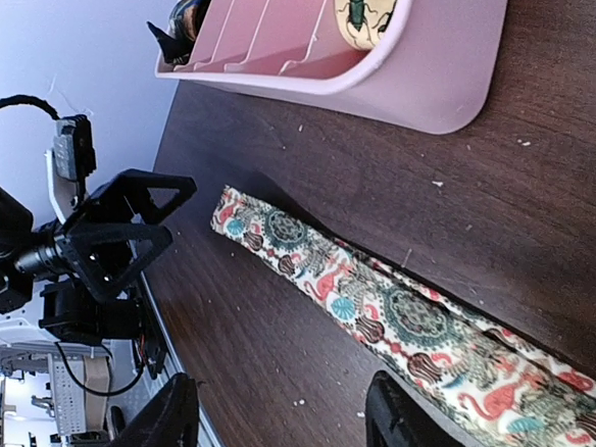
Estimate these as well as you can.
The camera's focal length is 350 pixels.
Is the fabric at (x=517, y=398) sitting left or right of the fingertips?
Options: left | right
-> right
